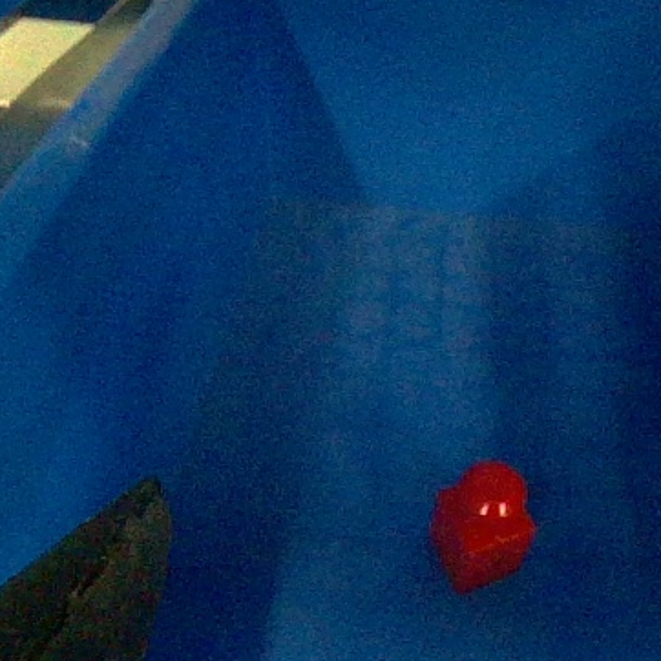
- Out of the large deep blue plastic crate at [388, 218] and the red block, which is closer to the end effector?
- The red block.
